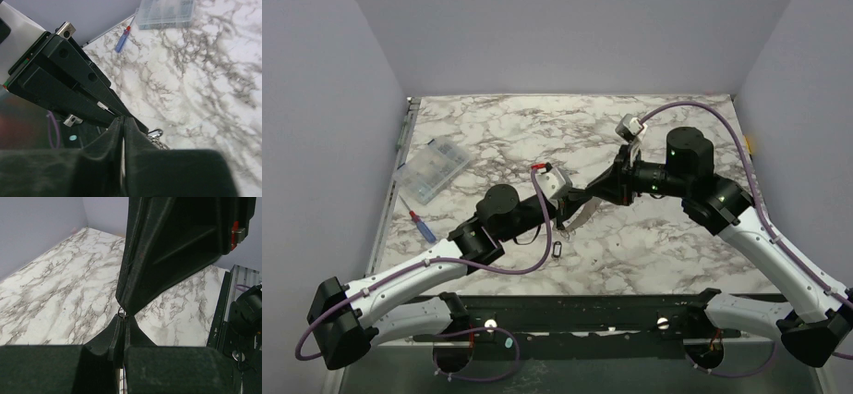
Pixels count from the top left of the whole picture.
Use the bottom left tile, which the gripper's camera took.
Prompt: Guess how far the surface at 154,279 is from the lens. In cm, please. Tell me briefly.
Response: Roughly 11 cm from the viewpoint.

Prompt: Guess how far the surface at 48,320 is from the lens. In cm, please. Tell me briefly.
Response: Roughly 47 cm from the viewpoint.

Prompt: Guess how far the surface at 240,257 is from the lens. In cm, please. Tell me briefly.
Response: Roughly 62 cm from the viewpoint.

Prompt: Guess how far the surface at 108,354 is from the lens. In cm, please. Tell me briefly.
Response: Roughly 6 cm from the viewpoint.

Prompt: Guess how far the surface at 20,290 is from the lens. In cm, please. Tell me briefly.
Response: Roughly 55 cm from the viewpoint.

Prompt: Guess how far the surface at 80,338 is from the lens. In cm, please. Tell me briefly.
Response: Roughly 44 cm from the viewpoint.

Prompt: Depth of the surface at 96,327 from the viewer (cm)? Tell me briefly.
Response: 46 cm, roughly.

